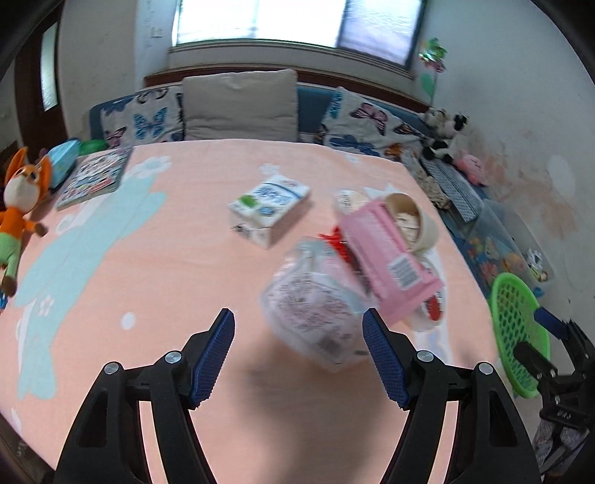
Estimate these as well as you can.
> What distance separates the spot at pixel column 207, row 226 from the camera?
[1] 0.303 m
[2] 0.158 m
1
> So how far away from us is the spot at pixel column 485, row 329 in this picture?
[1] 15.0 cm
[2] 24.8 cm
2
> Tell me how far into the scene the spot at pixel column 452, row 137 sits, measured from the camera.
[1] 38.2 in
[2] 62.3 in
1
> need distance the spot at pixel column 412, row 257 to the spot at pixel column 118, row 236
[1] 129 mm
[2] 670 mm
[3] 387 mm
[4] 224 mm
3
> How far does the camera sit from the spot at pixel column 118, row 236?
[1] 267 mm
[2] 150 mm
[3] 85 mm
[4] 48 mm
1
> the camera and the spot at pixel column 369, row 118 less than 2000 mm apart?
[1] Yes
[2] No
1
